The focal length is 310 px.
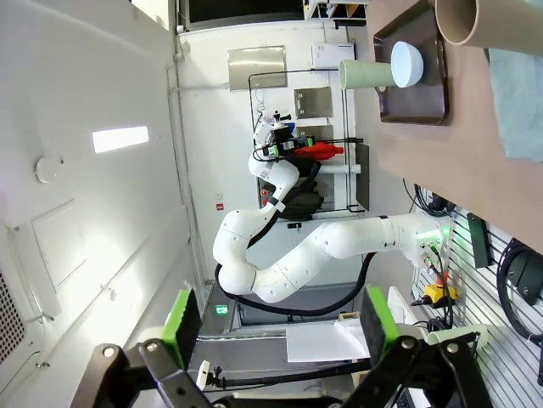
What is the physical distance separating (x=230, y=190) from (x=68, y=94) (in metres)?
2.970

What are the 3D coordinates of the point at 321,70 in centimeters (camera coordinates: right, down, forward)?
(64.1, -197.0, 402.8)

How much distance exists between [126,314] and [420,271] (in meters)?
2.270

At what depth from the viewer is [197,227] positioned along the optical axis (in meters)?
4.626

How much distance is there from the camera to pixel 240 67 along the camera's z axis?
4027 millimetres

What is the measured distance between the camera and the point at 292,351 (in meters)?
0.968

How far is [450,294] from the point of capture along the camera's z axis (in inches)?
30.89

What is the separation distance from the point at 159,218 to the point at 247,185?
155.5 centimetres

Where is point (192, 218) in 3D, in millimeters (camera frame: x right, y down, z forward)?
(-1240, 112, 4450)

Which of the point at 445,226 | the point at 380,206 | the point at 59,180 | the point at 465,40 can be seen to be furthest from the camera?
the point at 380,206

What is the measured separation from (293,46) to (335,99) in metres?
0.978

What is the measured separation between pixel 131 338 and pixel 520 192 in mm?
2749

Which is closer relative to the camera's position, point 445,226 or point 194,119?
point 445,226

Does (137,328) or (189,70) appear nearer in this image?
(137,328)

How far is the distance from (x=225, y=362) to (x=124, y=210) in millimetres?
1993

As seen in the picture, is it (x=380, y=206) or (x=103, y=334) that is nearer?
(x=103, y=334)

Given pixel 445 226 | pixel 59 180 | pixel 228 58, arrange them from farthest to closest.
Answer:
pixel 228 58, pixel 59 180, pixel 445 226

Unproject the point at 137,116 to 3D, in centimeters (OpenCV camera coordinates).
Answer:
(-140.6, -94.6, 280.7)

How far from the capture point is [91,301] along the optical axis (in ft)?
5.903

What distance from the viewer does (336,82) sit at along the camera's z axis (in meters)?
4.057

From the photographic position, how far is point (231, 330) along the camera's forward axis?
390.9cm

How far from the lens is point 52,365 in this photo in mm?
1241

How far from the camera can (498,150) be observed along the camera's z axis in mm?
411
